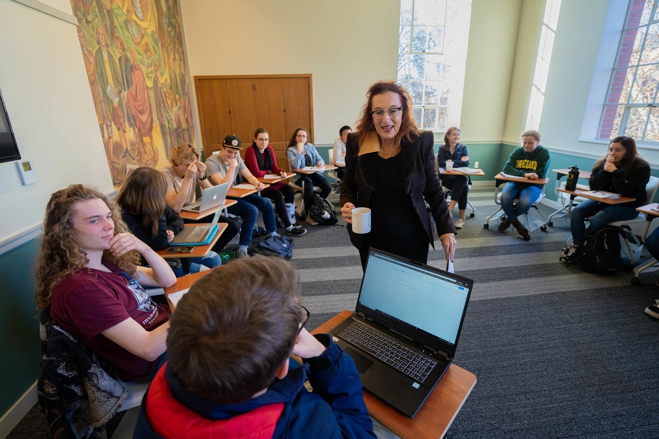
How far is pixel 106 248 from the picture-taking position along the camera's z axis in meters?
1.30

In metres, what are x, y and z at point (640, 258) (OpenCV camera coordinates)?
(3.33, 0.41, 3.28)

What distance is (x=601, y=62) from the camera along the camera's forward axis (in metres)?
4.31

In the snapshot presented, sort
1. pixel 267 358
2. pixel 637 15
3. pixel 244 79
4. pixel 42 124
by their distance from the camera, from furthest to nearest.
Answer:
pixel 244 79
pixel 637 15
pixel 42 124
pixel 267 358

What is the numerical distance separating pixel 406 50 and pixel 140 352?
6.52 m

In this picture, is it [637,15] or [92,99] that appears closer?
[92,99]

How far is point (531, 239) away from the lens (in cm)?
389

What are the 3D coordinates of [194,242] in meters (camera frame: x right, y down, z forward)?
(-0.88, 0.15, 2.00)

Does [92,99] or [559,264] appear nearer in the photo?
[92,99]

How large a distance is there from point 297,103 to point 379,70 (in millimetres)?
1695

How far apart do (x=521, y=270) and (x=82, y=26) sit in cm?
456

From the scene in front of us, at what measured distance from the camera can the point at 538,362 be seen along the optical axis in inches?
77.5

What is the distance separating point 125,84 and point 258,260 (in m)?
3.66

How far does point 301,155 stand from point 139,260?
11.5 feet

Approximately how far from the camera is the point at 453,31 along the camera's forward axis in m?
5.87

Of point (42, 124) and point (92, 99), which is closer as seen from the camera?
point (42, 124)

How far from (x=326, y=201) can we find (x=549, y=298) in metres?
3.01

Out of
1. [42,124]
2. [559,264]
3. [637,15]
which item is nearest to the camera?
[42,124]

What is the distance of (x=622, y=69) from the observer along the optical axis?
4.23 m

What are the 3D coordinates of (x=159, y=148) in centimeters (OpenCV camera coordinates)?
(-231, -97, 418)

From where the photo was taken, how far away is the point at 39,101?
1.94 meters

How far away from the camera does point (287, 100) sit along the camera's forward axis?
5.95 m

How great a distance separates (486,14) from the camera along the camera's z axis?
18.5ft
